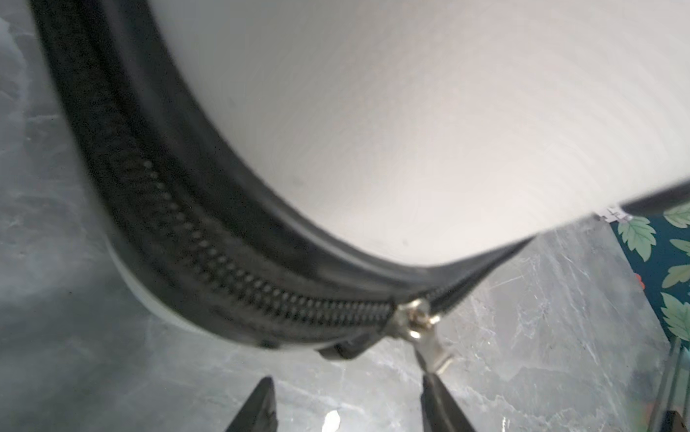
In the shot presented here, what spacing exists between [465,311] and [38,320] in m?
0.246

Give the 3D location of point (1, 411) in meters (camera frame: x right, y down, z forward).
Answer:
(-0.108, 0.058, 0.109)

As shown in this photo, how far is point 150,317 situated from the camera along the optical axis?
140mm

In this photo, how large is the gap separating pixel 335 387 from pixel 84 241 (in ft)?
0.426

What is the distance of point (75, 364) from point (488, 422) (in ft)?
0.780

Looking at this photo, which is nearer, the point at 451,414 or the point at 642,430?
the point at 451,414

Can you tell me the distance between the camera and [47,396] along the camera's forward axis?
4.57 inches

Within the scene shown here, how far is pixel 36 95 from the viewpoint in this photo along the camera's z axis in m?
0.145

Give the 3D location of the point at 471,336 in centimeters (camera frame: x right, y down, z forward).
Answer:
(9.6, 8.5, 24.9)

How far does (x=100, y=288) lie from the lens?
134mm

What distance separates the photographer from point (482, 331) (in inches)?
10.22

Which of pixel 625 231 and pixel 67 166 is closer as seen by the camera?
pixel 67 166

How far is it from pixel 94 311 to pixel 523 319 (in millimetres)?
315

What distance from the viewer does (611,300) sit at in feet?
1.432

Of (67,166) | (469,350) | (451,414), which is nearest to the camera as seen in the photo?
(451,414)

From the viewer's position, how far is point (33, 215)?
13.1 centimetres

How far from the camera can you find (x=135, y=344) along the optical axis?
13.4 cm

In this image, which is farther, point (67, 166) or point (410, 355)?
point (410, 355)

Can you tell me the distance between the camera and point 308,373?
16.8cm

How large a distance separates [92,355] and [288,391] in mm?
80

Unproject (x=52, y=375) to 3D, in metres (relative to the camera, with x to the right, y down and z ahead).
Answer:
(-0.101, 0.051, 0.118)

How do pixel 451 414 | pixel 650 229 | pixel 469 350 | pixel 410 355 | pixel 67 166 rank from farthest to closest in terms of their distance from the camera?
pixel 650 229
pixel 469 350
pixel 410 355
pixel 67 166
pixel 451 414

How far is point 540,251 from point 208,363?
1.183 feet
